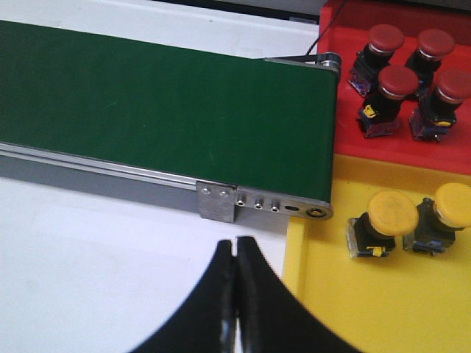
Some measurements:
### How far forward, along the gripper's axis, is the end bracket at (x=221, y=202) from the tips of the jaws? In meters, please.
0.189 m

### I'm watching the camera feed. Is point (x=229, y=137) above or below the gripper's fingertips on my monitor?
above

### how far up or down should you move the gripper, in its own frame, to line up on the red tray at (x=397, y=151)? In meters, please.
0.052 m down

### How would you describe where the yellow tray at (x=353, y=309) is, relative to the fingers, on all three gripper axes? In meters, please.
0.098 m to the right, 0.152 m down, 0.152 m forward

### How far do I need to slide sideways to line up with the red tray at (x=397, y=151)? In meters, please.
0.175 m to the right

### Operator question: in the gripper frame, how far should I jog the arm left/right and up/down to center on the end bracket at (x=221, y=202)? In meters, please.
0.014 m to the left, 0.069 m down

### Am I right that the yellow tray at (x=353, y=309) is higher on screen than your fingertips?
no

